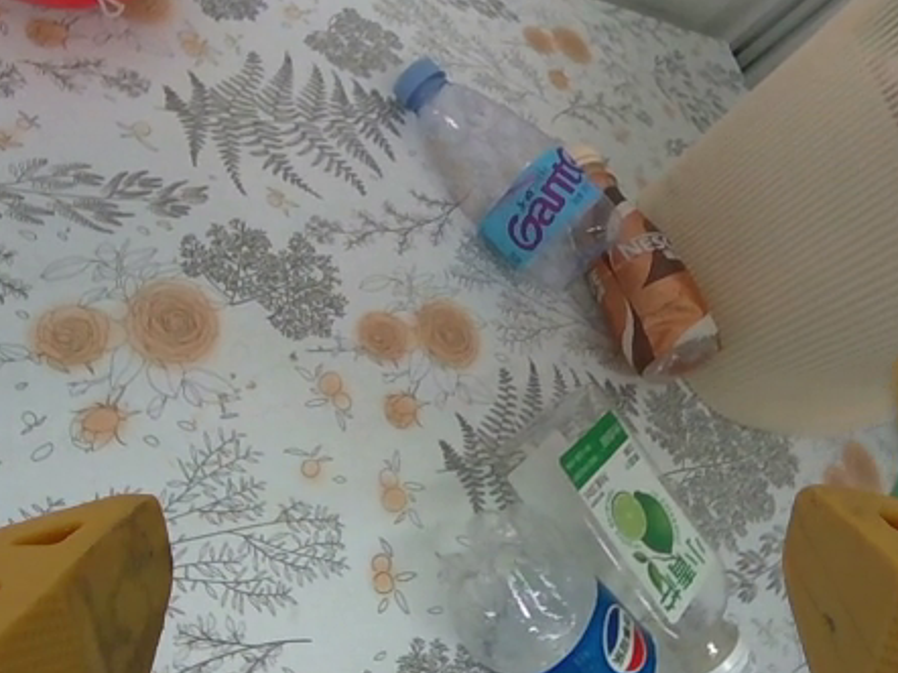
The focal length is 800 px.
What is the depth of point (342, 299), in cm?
41.0
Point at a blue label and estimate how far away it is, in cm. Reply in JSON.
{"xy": [553, 192], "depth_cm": 44.5}
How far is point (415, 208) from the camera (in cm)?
47.3
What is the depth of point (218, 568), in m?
0.312
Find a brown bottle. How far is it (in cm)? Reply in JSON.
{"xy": [647, 293], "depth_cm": 47.3}
